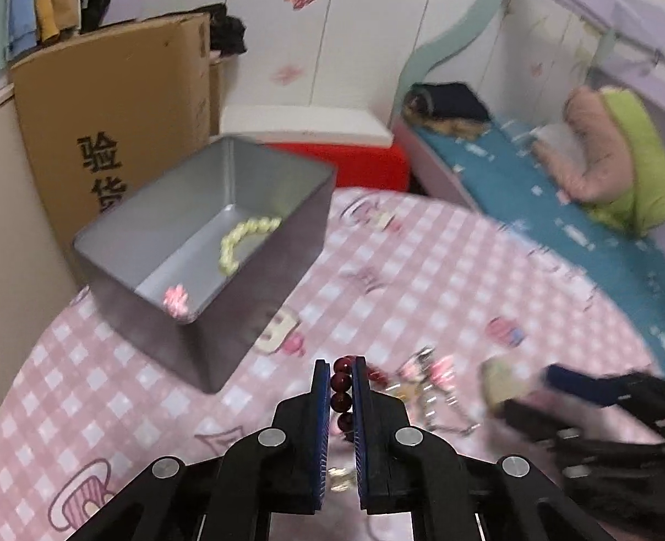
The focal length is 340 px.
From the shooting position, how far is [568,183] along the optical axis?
1122 millimetres

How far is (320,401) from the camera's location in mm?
101

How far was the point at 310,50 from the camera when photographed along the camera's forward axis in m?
1.170

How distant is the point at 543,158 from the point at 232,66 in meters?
1.366

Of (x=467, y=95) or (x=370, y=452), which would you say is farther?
(x=467, y=95)

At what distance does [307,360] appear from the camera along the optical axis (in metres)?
0.191

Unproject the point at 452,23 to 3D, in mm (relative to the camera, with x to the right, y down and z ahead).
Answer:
(512, -1092, 1134)

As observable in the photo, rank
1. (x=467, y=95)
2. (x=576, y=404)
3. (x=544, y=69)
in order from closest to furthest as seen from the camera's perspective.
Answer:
(x=576, y=404), (x=467, y=95), (x=544, y=69)

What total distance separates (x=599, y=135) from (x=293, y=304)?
4.826 ft

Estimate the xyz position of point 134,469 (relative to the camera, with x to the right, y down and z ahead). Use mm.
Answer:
(-100, 98, 128)

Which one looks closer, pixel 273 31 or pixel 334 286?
pixel 334 286

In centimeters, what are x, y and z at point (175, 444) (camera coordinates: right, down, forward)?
(-8.0, 8.6, 14.3)

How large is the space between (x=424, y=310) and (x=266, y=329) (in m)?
0.107

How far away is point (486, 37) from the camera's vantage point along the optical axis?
1.186m

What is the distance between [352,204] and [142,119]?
0.573m

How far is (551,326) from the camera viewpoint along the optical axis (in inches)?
9.31

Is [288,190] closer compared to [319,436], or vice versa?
[319,436]

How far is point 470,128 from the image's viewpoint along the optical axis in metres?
1.244

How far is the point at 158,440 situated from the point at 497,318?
23.9 centimetres

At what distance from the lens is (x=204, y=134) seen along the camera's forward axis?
0.827 m

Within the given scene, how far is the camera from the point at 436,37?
1183 mm

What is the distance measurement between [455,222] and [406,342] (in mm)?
155

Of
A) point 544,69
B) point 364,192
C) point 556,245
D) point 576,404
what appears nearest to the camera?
point 576,404
